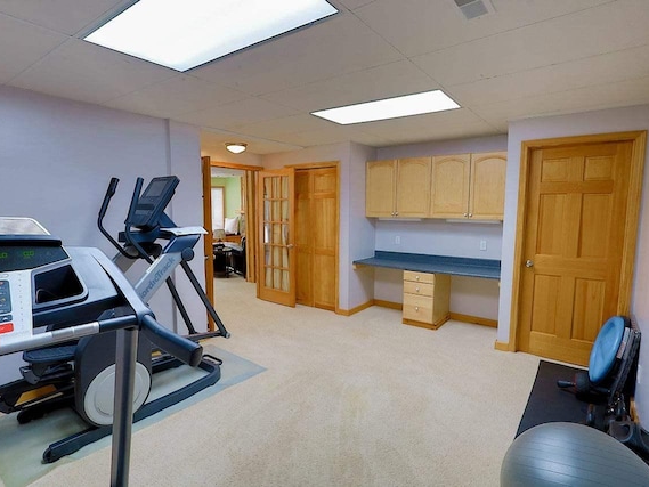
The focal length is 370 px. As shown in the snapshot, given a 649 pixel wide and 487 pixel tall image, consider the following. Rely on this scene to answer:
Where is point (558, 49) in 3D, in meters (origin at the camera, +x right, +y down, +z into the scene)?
(1.19, -0.99, 1.91)

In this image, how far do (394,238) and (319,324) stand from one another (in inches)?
62.5

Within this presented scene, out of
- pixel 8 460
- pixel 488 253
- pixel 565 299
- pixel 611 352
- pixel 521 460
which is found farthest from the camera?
pixel 488 253

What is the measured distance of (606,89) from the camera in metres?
2.55

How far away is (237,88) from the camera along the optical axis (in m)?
2.48

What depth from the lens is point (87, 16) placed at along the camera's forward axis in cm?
155

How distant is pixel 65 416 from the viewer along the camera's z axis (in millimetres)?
2476

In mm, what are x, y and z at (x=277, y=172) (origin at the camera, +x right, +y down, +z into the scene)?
(-669, -1007, 5216)

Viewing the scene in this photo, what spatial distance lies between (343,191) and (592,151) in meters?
2.56

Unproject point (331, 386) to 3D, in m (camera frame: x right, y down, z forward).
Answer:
(0.05, 1.15, 2.97)

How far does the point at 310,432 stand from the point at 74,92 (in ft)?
9.39

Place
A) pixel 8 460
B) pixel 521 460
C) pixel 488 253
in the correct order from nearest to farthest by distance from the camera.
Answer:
pixel 521 460, pixel 8 460, pixel 488 253

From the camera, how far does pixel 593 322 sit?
10.9 ft

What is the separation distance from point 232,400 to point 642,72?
135 inches

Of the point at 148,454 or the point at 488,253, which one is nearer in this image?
the point at 148,454

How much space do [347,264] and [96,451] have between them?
3.27 metres

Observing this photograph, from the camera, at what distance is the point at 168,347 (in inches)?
41.2

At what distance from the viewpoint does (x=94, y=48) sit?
6.09ft

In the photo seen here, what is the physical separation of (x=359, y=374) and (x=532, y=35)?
263 centimetres

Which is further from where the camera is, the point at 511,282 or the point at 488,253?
the point at 488,253

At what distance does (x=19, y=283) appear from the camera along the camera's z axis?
40.0 inches

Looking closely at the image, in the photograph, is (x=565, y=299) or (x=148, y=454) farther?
(x=565, y=299)

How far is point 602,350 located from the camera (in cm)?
274
